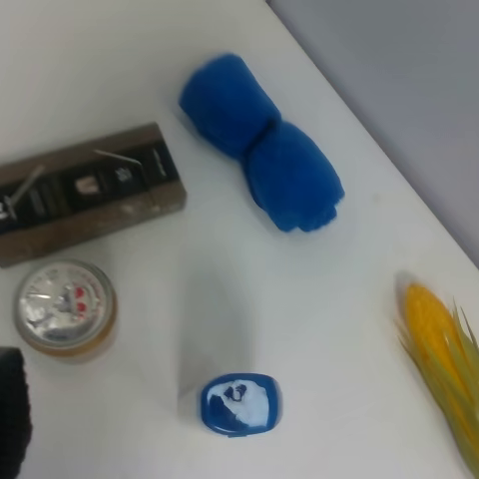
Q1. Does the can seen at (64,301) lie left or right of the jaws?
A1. left

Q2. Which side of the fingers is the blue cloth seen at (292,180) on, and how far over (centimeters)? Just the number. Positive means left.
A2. -2.1

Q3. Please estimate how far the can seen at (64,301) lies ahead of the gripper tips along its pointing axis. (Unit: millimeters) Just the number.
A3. 250

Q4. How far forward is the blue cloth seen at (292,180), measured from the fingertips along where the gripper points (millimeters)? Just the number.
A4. 372

